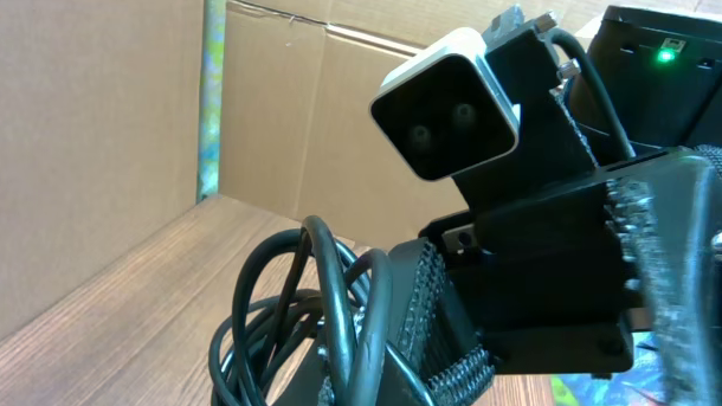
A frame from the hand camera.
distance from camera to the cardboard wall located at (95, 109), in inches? 21.7
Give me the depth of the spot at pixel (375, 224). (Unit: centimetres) 86.2
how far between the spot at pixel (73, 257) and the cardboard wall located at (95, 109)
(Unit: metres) 0.238
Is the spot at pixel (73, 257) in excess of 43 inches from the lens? No
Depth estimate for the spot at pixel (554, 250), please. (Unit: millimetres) 134
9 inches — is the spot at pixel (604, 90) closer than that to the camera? Yes
